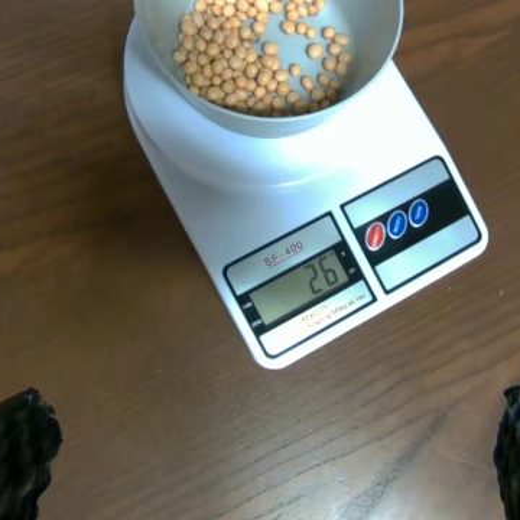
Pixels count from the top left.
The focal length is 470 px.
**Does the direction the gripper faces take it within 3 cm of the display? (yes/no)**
no

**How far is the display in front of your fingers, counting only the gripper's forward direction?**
15.4 cm

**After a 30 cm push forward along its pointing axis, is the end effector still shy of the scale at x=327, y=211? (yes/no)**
no

